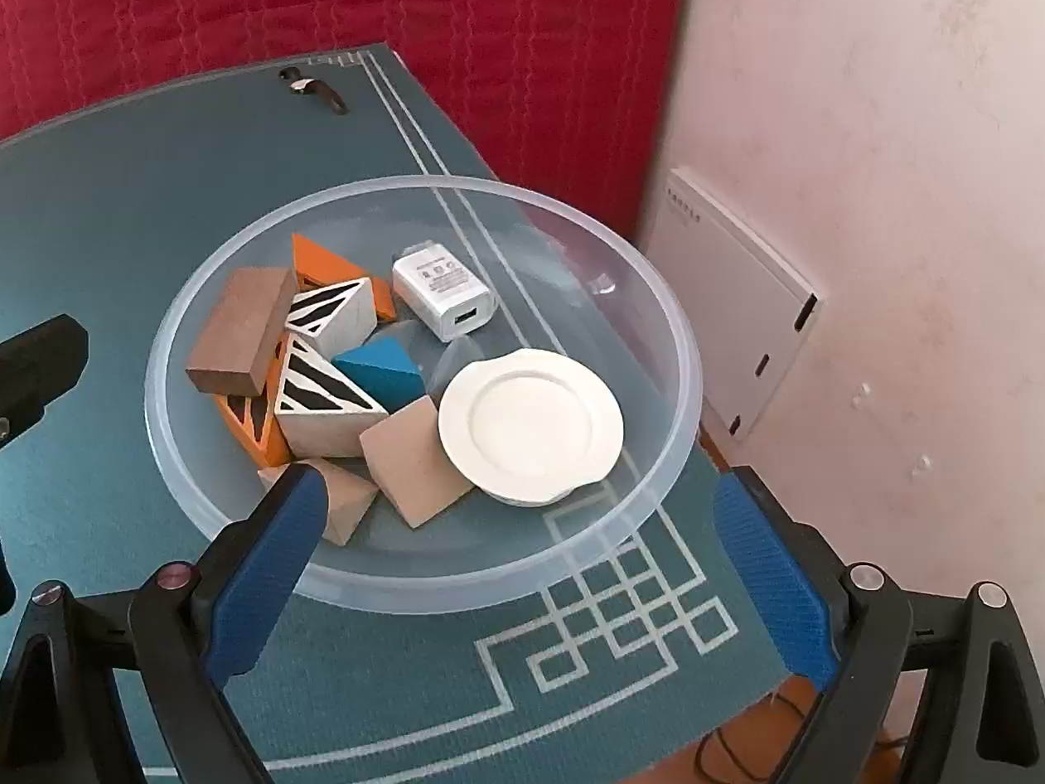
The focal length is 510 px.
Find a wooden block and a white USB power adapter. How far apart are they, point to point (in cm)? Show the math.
Wooden block: pixel (237, 341), depth ≈ 16.9 cm
White USB power adapter: pixel (431, 281), depth ≈ 22.6 cm
Gap across the image ≈ 7.0 cm
Depth gap = 22.6 − 16.9 = 5.7 cm
Straight-line distance = √(gap across the image² + depth gap²) = √(7.0² + 5.7²) = 9.0 cm
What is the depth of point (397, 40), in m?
0.646
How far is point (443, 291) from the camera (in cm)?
22.4
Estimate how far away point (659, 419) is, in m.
0.188
